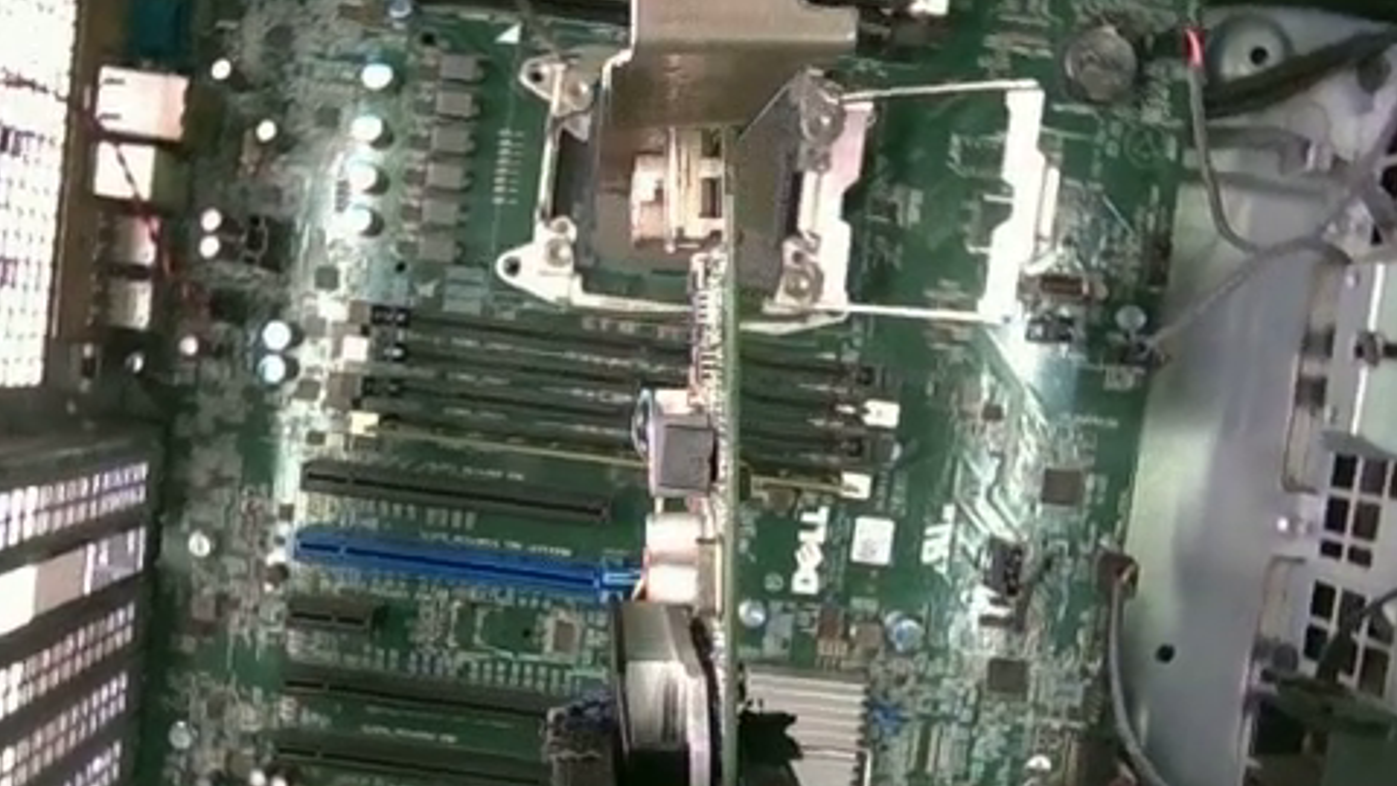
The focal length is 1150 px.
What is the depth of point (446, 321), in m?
0.33
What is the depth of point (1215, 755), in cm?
35.7
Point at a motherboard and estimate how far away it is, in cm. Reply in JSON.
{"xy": [414, 368], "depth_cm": 33.5}
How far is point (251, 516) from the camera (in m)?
0.34
